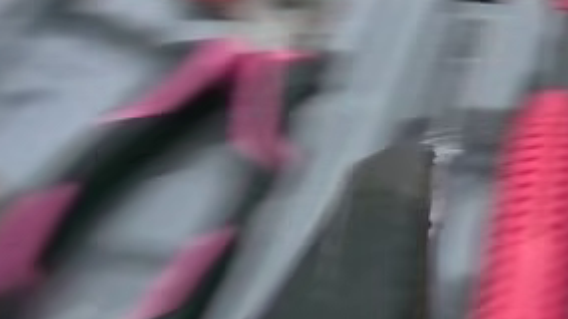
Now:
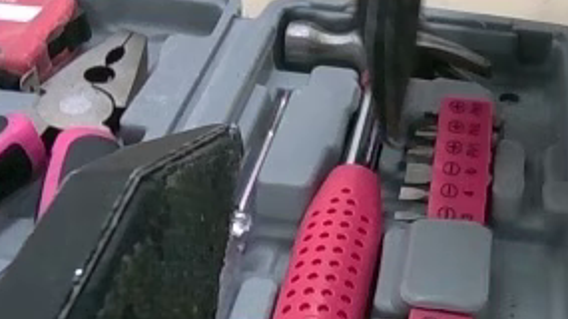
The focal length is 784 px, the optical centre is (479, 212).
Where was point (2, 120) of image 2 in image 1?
[199, 45]
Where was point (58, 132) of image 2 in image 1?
[255, 58]
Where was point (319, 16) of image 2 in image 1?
out of view
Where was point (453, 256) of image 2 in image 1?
out of view
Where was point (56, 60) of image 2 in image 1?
out of view
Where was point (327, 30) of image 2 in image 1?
out of view
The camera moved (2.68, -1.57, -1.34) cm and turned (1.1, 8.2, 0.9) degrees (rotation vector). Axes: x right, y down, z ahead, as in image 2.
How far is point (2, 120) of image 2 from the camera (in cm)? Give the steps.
Match in image 1: (199, 45)
Lens distortion: too large to triangulate
Estimated depth ≈ 21.8 cm
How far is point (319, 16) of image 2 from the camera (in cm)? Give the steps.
Match in image 1: out of view, so can't triangulate
Estimated depth ≈ 28.5 cm
